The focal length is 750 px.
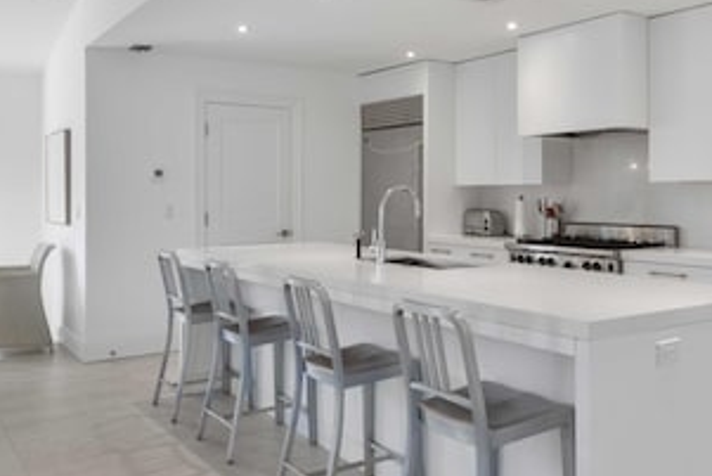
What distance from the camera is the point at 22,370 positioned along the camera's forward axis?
17.7ft

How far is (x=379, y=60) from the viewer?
611 centimetres

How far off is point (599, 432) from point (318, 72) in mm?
5123

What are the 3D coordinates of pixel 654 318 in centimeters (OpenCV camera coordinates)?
(84, 23, 209)

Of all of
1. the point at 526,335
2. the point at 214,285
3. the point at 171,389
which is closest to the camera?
the point at 526,335

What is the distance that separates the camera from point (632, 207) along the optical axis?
512 centimetres

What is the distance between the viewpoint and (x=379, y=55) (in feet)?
19.4

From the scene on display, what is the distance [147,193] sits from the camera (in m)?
5.76

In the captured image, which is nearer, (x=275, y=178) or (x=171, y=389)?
(x=171, y=389)

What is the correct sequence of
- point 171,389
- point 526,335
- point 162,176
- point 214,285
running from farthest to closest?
point 162,176 > point 171,389 > point 214,285 > point 526,335

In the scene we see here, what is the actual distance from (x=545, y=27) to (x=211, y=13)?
217cm

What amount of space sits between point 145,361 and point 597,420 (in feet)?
14.0

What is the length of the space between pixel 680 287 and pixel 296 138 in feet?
14.3

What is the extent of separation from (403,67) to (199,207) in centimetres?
206

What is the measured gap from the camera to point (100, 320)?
221 inches

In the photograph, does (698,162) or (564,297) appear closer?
(564,297)

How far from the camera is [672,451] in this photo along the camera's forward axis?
7.17ft

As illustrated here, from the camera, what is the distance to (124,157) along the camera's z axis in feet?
18.5

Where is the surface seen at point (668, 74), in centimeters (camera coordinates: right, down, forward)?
(191, -100, 451)

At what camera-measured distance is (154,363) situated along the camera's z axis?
18.1 feet

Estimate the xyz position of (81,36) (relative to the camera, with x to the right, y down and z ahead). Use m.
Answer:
(-2.05, -1.51, 5.61)

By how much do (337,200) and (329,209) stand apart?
0.11 metres

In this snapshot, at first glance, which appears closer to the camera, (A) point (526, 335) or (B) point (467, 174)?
(A) point (526, 335)
